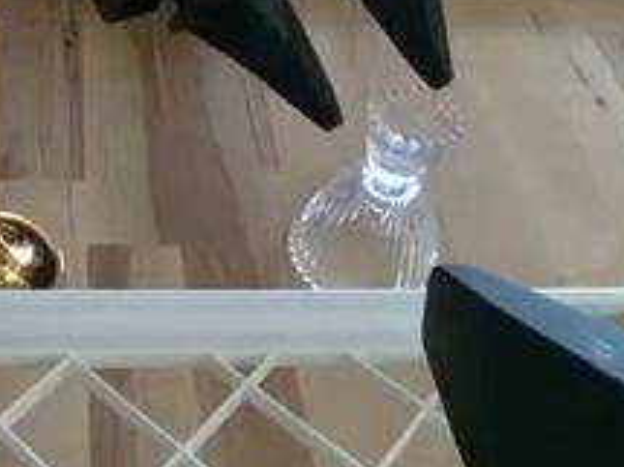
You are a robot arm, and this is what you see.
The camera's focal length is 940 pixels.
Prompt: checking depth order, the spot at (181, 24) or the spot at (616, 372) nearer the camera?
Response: the spot at (616, 372)

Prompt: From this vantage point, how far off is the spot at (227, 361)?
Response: ~9.5in

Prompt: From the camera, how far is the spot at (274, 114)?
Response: ~20.4in

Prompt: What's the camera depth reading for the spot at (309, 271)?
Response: ~17.8in

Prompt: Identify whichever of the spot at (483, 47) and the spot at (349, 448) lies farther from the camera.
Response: the spot at (483, 47)

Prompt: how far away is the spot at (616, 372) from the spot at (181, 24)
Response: ~13.1in

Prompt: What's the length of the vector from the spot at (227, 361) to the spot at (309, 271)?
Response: ~8.4in

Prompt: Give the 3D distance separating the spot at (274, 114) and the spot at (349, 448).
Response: ~7.6in

